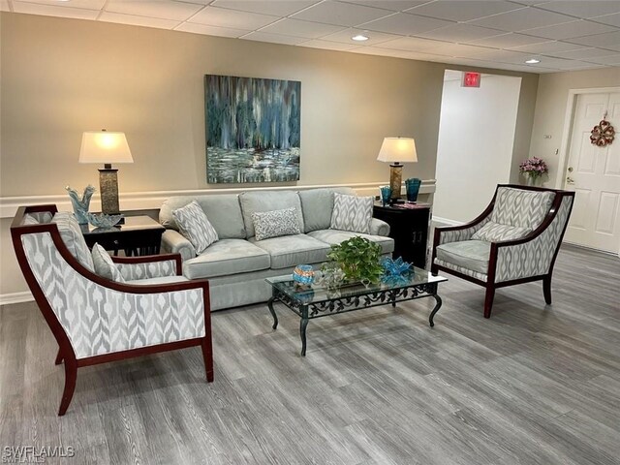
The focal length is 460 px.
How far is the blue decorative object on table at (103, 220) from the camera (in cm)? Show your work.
Opposite edges: (87, 219), (123, 219)
Physical span ≈ 27.4 cm
Apparent span = 123 - 87 = 36 px
Depth = focal length × physical span / apparent span = 460 × 27.4 / 36 = 350.1 cm
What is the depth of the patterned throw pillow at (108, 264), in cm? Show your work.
Opposite edges: (95, 243), (122, 282)
Physical span ≈ 26.1 cm
Apparent span = √((122 - 95)² + (282 - 243)²) = 47 px
Depth = focal length × physical span / apparent span = 460 × 26.1 / 47 = 255.4 cm
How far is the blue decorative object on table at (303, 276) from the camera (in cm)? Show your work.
Opposite edges: (303, 264), (303, 285)
Physical span ≈ 14.7 cm
Apparent span = 285 - 264 = 21 px
Depth = focal length × physical span / apparent span = 460 × 14.7 / 21 = 322.0 cm
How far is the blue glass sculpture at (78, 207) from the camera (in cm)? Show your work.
Opposite edges: (86, 186), (86, 224)
Physical span ≈ 29.5 cm
Apparent span = 224 - 186 = 38 px
Depth = focal length × physical span / apparent span = 460 × 29.5 / 38 = 357.1 cm
